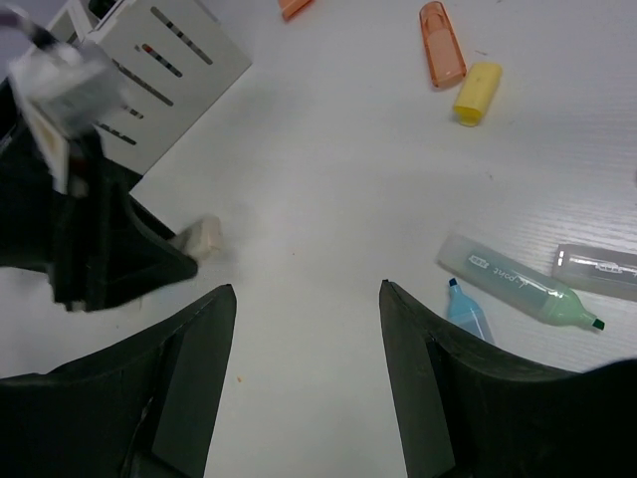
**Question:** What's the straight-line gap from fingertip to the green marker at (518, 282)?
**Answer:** 16.0 centimeters

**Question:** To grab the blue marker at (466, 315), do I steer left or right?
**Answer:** right

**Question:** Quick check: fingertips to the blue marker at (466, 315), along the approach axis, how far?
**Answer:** 4.5 centimeters

